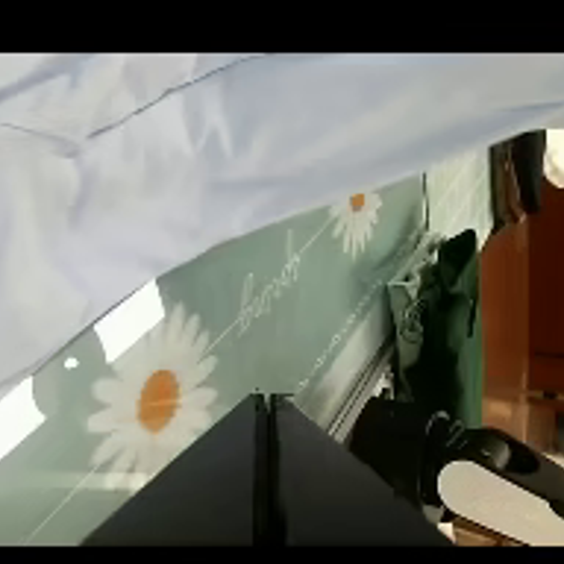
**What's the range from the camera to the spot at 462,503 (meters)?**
0.608 meters or so.

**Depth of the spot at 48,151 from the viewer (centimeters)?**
About 33.8 centimeters from the camera.

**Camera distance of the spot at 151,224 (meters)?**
About 0.410 meters.

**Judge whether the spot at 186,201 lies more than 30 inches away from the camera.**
No

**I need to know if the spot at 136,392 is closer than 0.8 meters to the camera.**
Yes

